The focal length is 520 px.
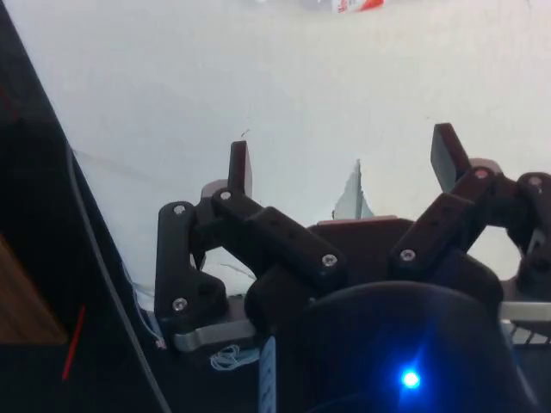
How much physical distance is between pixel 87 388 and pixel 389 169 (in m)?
0.79

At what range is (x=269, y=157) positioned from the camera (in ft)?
2.28

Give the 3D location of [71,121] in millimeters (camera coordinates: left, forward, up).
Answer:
(256, 655, 117)

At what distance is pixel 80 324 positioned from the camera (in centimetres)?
114.0

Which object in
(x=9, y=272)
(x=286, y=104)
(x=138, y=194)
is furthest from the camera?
(x=9, y=272)

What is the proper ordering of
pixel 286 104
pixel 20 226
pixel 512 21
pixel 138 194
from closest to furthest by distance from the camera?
pixel 512 21 → pixel 286 104 → pixel 138 194 → pixel 20 226

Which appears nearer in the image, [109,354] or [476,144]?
[476,144]

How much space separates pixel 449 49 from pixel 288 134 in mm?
210

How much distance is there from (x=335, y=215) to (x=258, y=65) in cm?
27.3

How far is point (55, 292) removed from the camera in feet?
3.44

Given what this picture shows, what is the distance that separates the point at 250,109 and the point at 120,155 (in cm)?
19.1

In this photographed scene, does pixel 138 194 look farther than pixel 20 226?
No

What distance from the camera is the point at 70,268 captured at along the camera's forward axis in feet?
3.53

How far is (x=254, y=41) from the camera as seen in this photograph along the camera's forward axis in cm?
56.9

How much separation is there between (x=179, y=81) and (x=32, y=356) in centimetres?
78.3

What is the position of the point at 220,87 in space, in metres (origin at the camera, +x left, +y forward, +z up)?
(0.066, 0.613, 0.150)

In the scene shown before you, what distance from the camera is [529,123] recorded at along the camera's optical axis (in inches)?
25.48

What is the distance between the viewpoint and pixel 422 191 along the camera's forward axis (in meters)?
0.74

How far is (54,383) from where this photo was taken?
3.580 ft

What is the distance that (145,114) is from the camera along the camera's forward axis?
0.65 metres

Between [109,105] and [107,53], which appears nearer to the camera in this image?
[107,53]

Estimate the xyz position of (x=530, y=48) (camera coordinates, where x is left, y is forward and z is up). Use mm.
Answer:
(-274, 572, 181)

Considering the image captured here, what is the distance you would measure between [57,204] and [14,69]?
0.64 m
